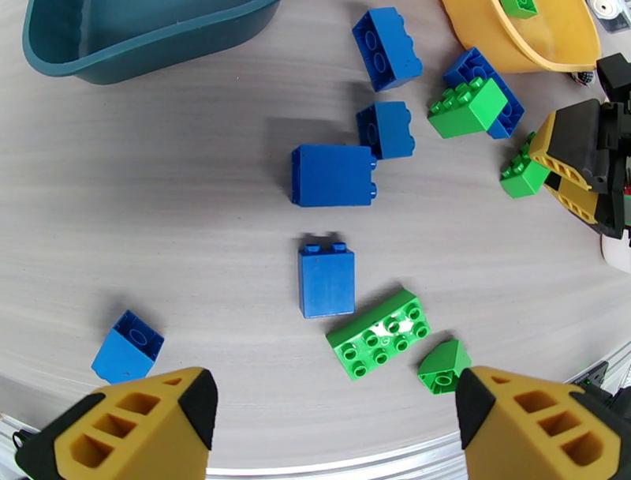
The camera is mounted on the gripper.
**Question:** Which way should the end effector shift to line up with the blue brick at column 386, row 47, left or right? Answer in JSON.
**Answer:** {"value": "right"}

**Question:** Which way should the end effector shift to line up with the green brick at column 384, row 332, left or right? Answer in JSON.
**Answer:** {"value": "right"}

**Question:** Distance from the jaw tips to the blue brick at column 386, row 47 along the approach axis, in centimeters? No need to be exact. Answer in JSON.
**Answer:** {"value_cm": 14}

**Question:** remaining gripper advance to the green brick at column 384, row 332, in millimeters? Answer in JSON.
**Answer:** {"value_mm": 94}

